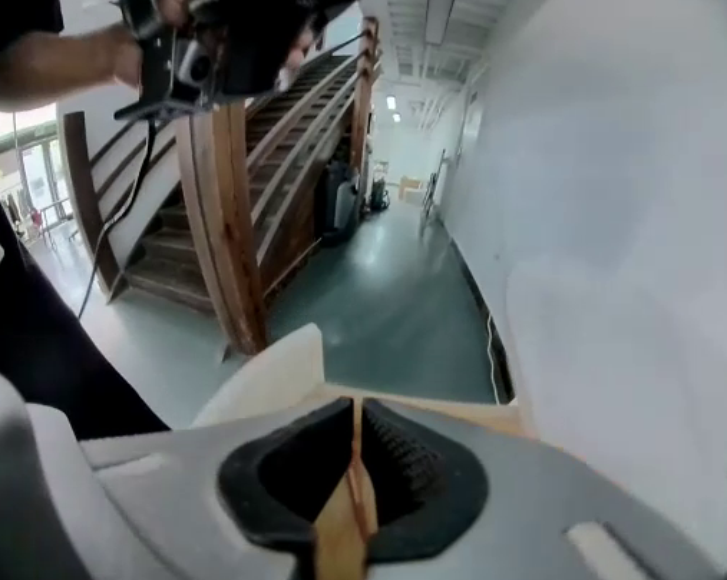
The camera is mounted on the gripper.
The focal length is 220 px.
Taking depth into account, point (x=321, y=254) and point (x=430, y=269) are 1.04 m apart.
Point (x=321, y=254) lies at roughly 1.97 m from the camera.
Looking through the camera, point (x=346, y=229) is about 2.13 m away.
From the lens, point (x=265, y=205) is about 0.92 m away.
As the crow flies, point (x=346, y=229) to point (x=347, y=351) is 1.37 m.
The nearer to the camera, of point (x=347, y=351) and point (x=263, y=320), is point (x=263, y=320).
